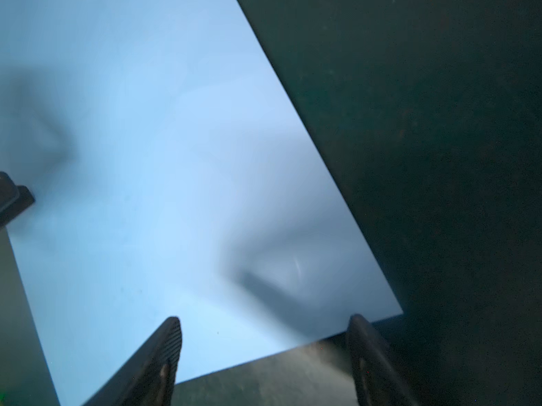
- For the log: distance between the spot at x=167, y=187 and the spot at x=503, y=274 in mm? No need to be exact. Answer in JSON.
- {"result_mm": 149}
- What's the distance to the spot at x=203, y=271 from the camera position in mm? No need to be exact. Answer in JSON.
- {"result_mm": 126}
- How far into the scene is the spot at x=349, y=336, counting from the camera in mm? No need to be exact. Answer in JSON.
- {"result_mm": 93}
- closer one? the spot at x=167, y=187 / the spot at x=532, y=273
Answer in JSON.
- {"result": "spot at x=532, y=273"}
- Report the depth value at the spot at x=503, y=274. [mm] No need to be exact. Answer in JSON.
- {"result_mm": 82}
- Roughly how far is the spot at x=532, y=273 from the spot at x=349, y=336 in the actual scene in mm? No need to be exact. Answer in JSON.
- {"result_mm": 62}
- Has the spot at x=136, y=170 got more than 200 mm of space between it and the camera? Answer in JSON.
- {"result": false}
